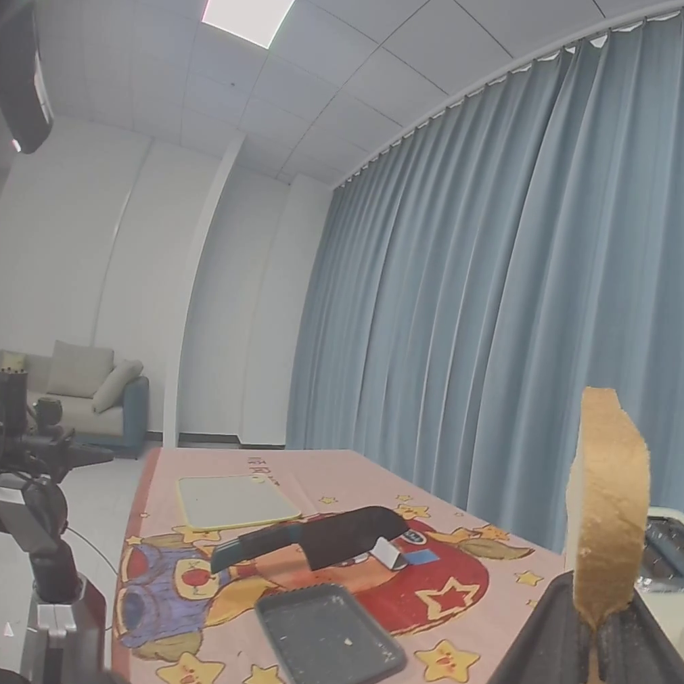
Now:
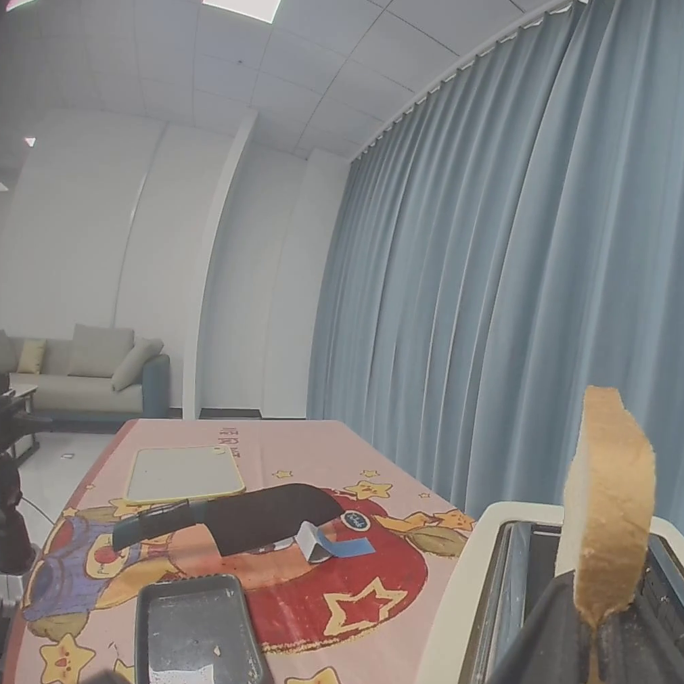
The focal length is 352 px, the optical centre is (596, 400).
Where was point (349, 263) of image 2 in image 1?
[334, 290]
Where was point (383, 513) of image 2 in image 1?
[432, 530]
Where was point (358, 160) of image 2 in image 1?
[341, 187]
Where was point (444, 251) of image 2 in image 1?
[437, 286]
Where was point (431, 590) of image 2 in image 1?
[496, 583]
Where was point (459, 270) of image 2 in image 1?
[454, 306]
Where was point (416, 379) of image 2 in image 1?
[410, 407]
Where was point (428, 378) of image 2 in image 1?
[423, 407]
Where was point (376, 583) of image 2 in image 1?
[452, 580]
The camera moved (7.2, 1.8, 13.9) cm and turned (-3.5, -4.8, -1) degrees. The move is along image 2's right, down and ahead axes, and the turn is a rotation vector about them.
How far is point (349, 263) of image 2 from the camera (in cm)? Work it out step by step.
Match in image 1: (334, 290)
Lens distortion: too large to triangulate
Depth ≈ 238.8 cm
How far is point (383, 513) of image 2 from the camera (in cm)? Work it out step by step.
Match in image 1: (432, 530)
Lens distortion: too large to triangulate
Depth ≈ 45.3 cm
